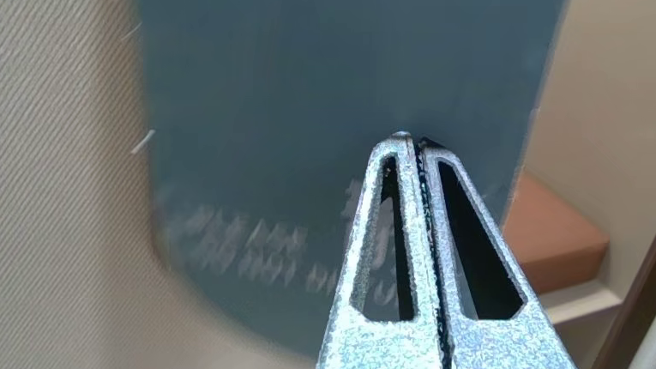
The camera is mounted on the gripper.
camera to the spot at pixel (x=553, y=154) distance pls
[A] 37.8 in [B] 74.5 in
A
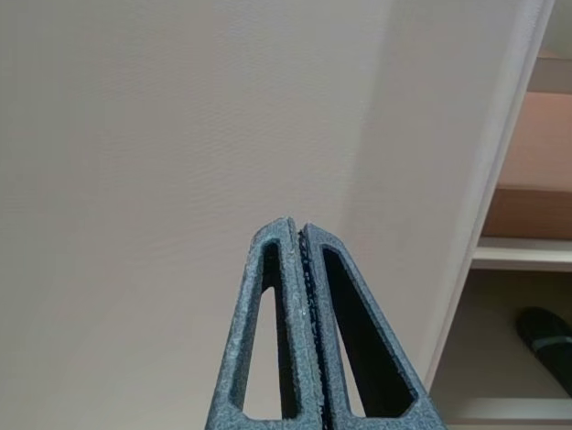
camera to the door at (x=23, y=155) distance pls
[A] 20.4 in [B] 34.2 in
A
